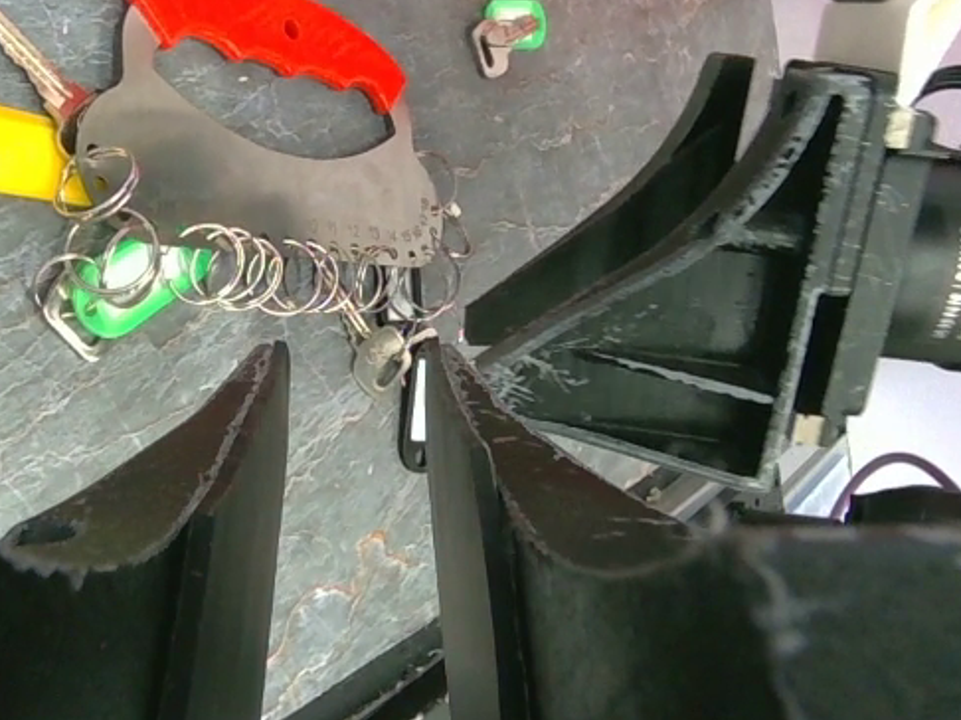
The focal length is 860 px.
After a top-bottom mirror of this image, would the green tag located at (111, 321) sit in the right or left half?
left
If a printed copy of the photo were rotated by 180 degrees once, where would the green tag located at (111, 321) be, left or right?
right
